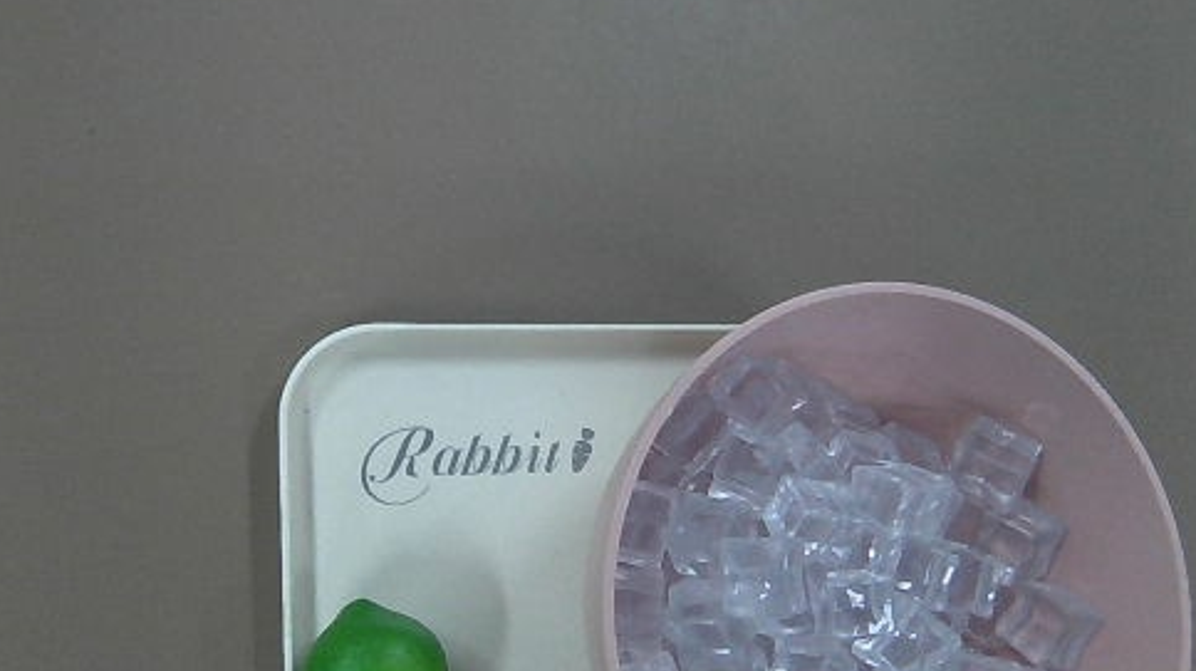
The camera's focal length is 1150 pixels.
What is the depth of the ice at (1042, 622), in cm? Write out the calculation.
True span ≈ 3.1 cm
Edge pixels: (1001, 602), (1087, 645)
Apparent span = √((1087 - 1001)² + (645 - 602)²) = 96 px
Distance = focal length × true span / apparent span = 1150 × 3.1 / 96 = 37.1 cm
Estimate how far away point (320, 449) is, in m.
0.402
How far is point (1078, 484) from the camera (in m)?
0.392
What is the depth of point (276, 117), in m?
0.414
